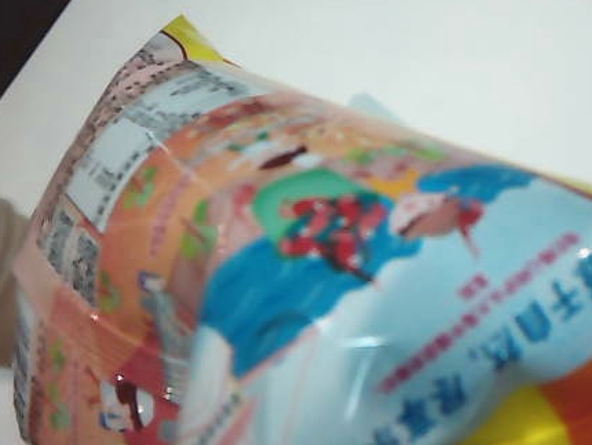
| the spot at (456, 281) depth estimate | 62 mm |
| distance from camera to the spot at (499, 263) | 62 mm |
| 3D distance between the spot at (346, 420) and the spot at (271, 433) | 7 mm |
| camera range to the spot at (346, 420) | 61 mm |
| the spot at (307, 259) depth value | 69 mm |
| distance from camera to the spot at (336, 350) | 61 mm |
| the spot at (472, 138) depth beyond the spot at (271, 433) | 184 mm |
